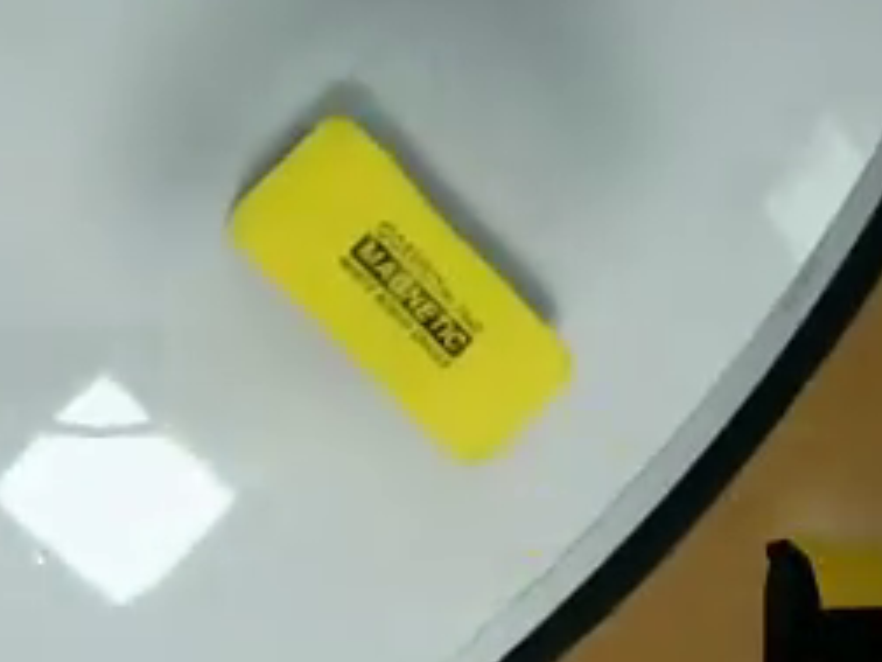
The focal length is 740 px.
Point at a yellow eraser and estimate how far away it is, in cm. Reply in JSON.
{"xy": [337, 222], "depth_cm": 20.9}
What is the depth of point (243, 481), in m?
0.234
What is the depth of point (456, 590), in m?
0.248
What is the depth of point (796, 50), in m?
0.259
